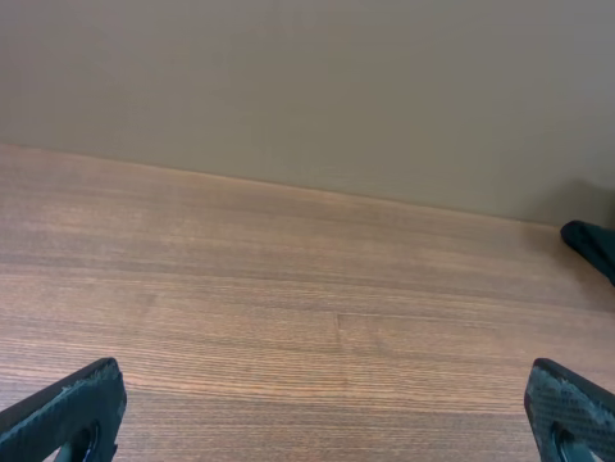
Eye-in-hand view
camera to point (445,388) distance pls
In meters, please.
~0.330 meters

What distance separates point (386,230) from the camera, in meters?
~0.551 meters

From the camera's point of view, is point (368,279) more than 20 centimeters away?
yes

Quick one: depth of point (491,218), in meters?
~0.656 meters

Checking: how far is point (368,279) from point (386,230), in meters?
~0.126 meters

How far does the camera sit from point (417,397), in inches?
~12.5 inches

